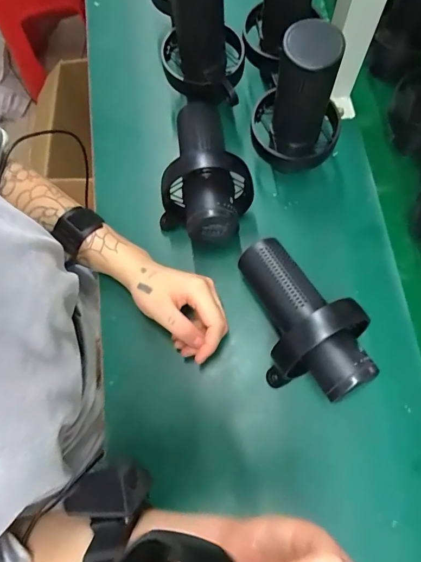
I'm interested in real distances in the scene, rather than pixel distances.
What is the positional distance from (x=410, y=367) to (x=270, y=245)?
20.5 cm

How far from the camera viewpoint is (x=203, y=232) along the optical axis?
0.409 metres

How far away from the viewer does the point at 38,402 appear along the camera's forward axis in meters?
0.277

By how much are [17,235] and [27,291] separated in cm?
3.9

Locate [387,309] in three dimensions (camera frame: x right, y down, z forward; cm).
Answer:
(20.3, 3.3, 44.8)

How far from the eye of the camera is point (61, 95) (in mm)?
1086

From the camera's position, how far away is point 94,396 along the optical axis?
0.440 meters

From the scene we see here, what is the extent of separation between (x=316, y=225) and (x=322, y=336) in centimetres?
17.9

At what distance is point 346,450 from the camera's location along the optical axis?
455 millimetres

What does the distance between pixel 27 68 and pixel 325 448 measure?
1176mm

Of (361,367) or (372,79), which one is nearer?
(361,367)

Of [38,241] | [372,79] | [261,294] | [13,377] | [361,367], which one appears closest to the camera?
[13,377]

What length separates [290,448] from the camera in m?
0.480

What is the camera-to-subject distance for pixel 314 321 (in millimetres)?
355

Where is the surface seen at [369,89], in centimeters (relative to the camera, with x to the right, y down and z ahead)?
(22.4, -27.0, 54.4)

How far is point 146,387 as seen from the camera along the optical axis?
513 mm

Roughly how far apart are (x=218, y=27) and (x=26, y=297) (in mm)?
350

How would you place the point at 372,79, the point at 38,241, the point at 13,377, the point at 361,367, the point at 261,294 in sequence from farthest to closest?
the point at 372,79, the point at 261,294, the point at 361,367, the point at 38,241, the point at 13,377

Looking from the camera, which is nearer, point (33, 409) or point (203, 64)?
point (33, 409)

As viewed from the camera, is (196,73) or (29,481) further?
(196,73)

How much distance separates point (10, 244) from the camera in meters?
0.273

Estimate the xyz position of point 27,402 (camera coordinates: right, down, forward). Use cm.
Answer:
(-12.0, 7.9, 26.9)

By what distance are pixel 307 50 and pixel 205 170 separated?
0.145 meters
